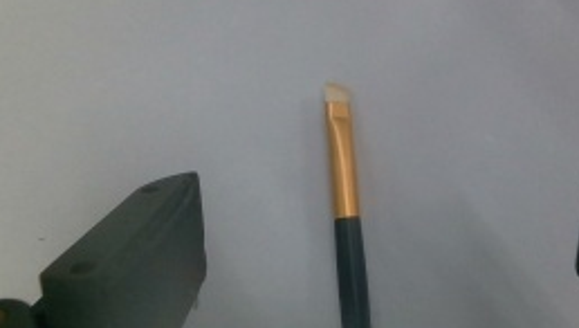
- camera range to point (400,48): 0.152 meters
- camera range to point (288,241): 0.143 meters
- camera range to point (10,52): 0.172 meters
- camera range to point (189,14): 0.166 meters
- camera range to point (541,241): 0.131 meters
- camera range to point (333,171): 0.143 meters
